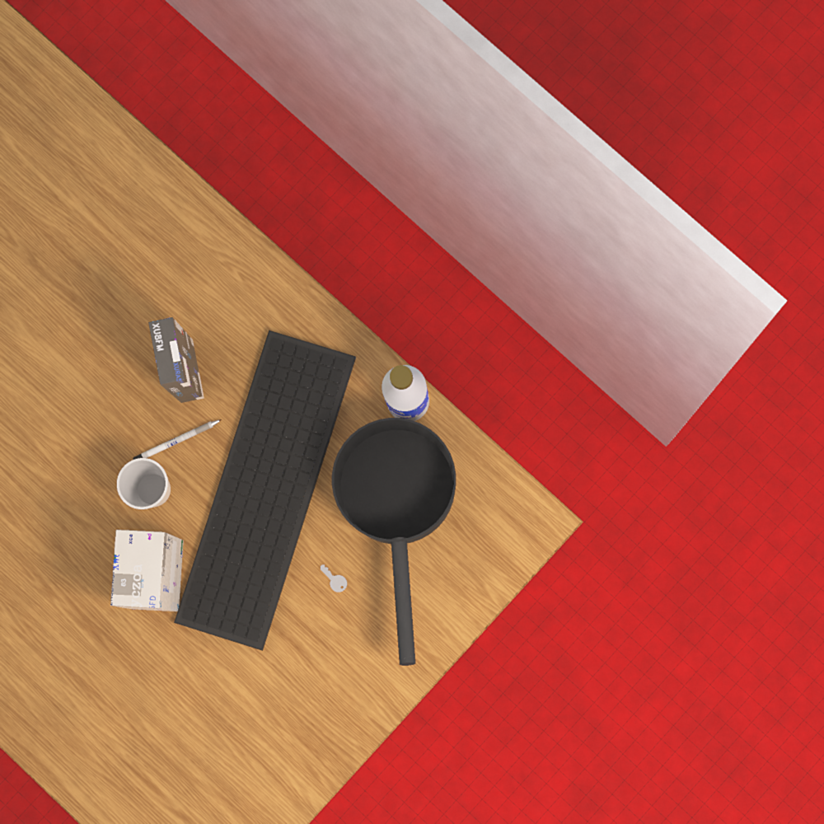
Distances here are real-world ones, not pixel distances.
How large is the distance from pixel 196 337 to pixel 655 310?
65.8 centimetres

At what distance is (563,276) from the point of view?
285.0 centimetres

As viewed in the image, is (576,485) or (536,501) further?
(576,485)

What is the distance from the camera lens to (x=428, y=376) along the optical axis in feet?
11.268

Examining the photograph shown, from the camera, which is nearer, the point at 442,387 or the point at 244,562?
the point at 244,562

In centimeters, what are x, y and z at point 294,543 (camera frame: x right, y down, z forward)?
(-16.4, 18.4, 267.3)

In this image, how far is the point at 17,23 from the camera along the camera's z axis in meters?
2.804

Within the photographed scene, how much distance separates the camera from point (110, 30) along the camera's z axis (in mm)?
3543

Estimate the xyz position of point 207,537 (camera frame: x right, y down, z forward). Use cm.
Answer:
(-28.7, 17.6, 267.9)

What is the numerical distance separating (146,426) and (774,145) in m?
1.375

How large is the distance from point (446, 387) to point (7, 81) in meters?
1.013

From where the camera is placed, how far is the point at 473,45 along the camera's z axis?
2178mm

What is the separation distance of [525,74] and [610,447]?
133.1 cm

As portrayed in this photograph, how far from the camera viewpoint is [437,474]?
268.9 centimetres

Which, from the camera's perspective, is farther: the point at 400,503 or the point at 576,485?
the point at 576,485

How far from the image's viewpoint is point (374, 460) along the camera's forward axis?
8.841 feet

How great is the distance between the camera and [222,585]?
266.6cm
